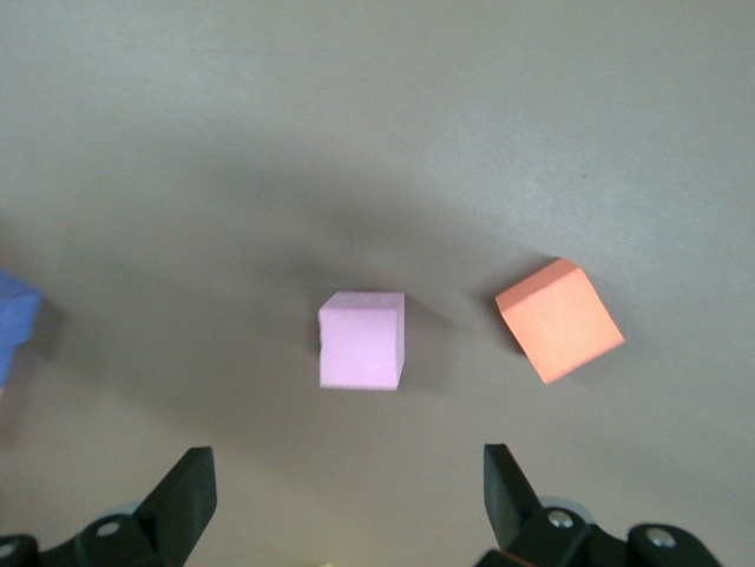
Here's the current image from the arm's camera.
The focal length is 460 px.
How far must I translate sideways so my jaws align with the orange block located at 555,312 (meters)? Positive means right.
+0.129
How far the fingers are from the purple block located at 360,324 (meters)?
0.172
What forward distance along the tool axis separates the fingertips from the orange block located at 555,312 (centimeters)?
14.5
